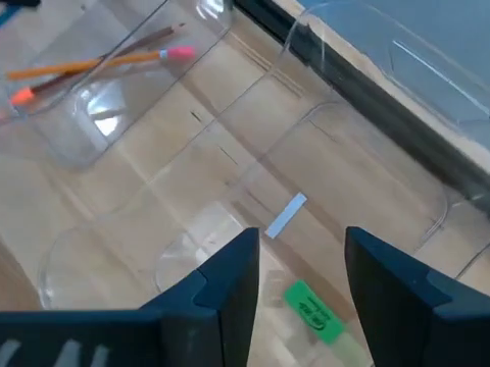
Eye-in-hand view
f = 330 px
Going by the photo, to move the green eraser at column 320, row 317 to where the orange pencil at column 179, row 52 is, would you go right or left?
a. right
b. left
b
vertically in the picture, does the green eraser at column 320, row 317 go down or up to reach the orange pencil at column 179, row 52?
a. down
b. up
b
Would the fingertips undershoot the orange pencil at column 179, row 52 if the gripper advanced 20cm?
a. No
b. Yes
b
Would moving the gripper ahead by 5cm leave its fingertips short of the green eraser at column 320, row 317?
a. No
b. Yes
b
